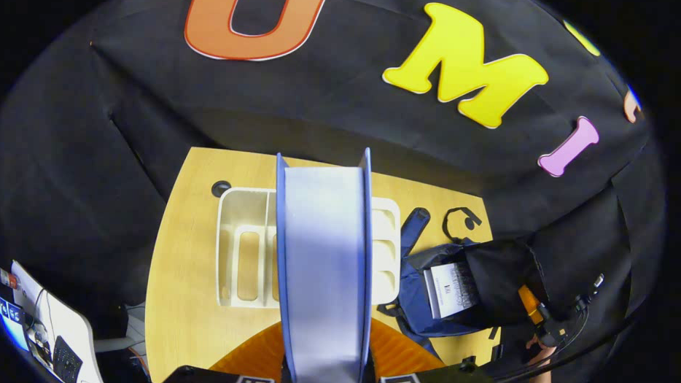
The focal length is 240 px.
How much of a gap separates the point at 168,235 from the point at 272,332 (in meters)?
0.47

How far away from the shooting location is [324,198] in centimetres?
9.8

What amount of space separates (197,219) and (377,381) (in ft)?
1.74

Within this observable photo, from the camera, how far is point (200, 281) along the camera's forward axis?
0.39 meters

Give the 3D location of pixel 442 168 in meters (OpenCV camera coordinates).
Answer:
(0.325, -0.093, 0.689)

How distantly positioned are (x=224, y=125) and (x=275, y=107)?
156 millimetres

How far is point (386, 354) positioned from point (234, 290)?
429 mm

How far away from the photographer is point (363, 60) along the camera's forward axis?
371 mm

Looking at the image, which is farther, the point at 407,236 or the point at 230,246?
the point at 407,236

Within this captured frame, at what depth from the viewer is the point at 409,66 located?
374mm

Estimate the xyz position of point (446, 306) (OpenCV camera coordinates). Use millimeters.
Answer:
(286, 329, 490)

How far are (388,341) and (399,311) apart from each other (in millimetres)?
476

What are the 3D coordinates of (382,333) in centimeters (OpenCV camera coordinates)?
(2.4, 8.6, 10.2)

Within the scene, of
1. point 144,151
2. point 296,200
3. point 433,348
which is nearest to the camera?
point 296,200

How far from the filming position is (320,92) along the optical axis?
1.455 feet

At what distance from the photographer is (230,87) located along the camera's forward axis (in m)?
0.41

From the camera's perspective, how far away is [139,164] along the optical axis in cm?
60.4

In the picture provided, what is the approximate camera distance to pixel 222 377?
0.05 m

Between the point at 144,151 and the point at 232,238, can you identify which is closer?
the point at 232,238

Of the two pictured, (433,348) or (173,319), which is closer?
(173,319)

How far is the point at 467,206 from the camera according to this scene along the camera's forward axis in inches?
31.63

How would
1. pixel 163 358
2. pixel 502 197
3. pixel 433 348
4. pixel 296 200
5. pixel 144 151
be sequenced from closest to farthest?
pixel 296 200 < pixel 163 358 < pixel 433 348 < pixel 144 151 < pixel 502 197

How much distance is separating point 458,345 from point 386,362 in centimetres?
69.5
